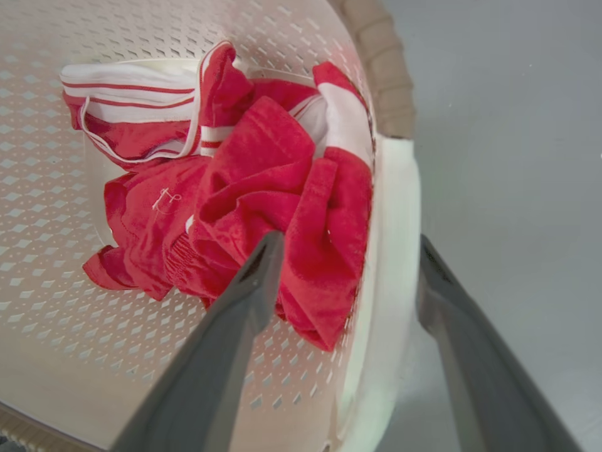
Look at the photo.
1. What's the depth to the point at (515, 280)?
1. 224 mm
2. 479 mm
1
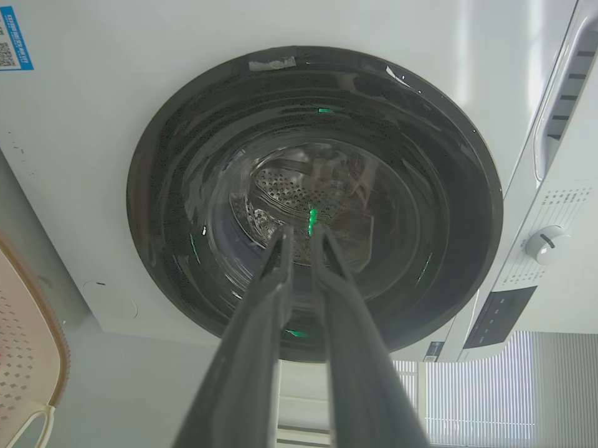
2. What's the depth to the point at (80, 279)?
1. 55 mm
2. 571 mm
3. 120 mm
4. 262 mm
2
